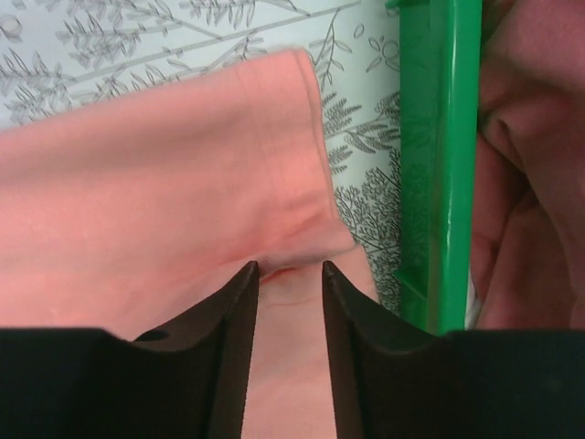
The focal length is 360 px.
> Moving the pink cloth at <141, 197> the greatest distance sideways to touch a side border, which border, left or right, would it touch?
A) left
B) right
B)
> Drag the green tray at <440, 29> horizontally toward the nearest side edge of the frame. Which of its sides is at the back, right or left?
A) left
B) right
A)
